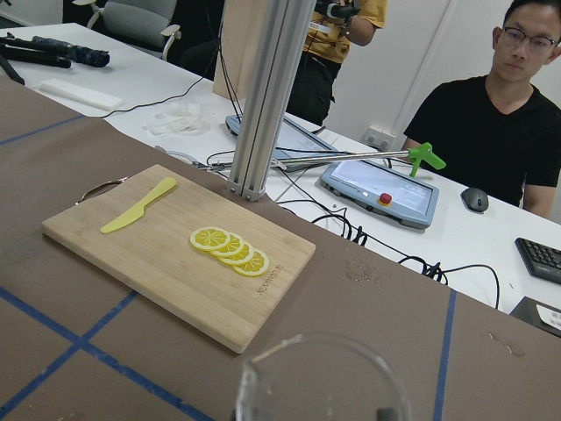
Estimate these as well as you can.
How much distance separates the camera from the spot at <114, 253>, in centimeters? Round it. 54
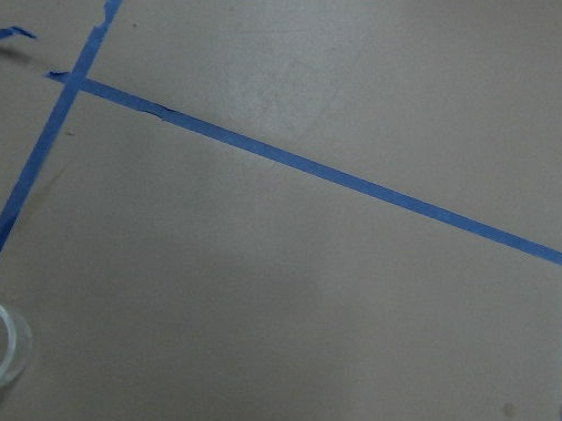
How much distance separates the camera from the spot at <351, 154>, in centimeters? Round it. 38
